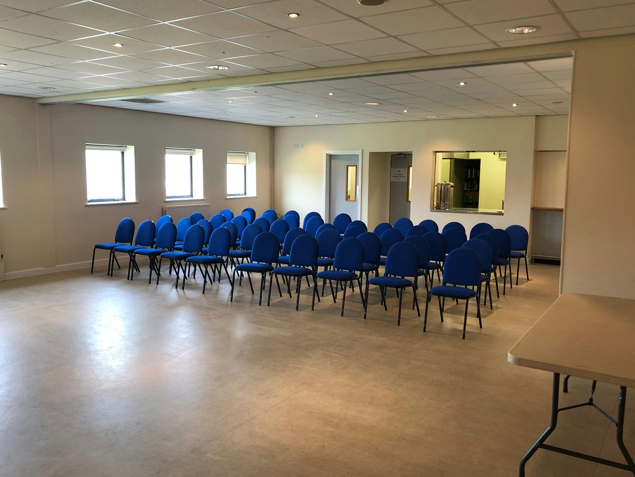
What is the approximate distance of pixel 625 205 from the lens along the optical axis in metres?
4.93

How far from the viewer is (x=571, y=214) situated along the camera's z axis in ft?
17.0

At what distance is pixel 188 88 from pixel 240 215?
361cm

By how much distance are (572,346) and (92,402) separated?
3.56 m

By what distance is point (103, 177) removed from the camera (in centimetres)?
1097

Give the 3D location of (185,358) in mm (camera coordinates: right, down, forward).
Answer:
(-1316, 1192, 5338)

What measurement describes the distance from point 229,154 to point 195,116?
1.78 meters

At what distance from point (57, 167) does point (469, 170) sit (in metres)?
9.84

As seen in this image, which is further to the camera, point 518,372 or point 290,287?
point 290,287

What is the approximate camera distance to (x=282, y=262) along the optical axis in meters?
8.41

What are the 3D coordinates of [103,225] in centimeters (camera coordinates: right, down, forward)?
(-428, -25, 1077)

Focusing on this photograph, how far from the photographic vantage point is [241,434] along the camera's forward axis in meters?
3.80

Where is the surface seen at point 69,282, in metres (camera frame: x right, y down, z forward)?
(-4.18, 0.74, 9.08)

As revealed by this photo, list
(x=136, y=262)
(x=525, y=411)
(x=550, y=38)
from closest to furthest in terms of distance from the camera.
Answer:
(x=525, y=411), (x=550, y=38), (x=136, y=262)

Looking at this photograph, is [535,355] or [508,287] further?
[508,287]

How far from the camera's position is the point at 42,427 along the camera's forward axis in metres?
3.88

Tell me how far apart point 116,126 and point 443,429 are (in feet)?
30.4

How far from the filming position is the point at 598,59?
4960 millimetres

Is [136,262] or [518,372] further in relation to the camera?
[136,262]

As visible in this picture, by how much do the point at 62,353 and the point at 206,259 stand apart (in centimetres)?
312

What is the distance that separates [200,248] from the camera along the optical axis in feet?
28.9

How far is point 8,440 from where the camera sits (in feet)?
12.1

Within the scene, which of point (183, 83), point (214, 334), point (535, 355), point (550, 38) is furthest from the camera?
point (183, 83)
